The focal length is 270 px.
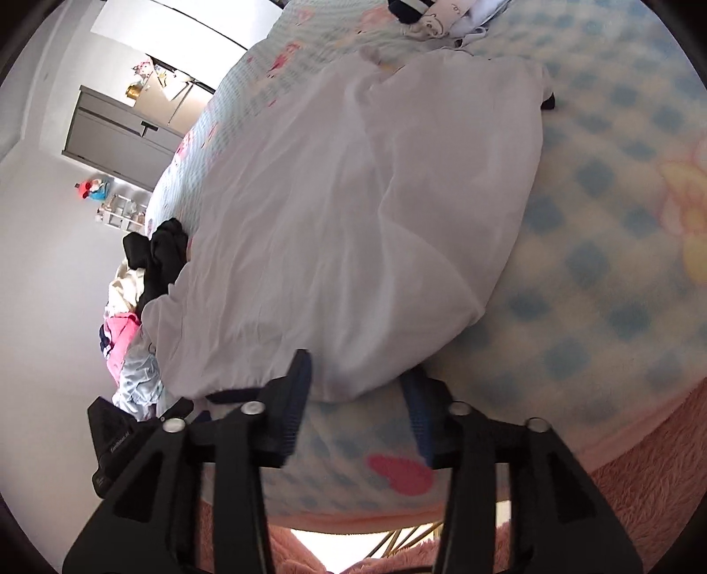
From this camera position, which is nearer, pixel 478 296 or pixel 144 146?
pixel 478 296

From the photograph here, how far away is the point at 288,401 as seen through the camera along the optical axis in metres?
0.082

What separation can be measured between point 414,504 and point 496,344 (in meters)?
0.082

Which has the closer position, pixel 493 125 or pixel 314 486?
pixel 493 125

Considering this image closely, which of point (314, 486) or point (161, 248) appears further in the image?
point (161, 248)

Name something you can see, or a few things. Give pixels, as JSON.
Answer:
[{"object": "fleecy blue-and-cream checked blanket", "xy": [596, 273]}, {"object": "thin white crumpled fabric garment", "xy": [353, 212]}]

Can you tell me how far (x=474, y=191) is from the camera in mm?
93

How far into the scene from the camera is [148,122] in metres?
1.681

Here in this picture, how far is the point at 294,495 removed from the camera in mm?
138

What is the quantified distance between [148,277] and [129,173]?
2.851 metres

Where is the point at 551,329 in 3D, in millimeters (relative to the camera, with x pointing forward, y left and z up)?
(74, -69, -14)

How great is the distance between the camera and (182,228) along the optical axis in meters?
0.542

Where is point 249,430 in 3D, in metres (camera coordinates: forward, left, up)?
(0.065, 0.028, -0.040)

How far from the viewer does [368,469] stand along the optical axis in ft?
0.366

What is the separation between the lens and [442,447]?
0.197ft

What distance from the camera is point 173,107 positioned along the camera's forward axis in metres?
1.456

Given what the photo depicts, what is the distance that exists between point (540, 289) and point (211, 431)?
114mm

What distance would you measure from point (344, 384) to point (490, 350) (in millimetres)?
64
